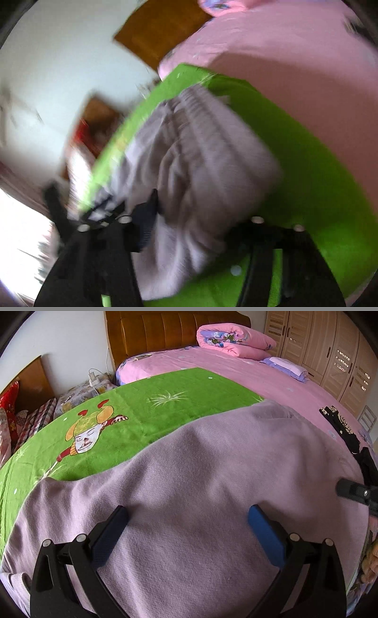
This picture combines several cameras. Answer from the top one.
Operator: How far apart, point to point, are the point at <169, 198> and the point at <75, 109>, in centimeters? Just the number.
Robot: 178.9
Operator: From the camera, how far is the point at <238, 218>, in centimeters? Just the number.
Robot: 7.6
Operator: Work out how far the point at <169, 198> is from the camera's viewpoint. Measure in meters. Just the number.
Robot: 0.103
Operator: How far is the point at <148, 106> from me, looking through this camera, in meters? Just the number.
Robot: 0.320
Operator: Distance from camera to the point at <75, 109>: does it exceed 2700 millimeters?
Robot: No.
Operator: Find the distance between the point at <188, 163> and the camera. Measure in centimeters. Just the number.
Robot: 10.5
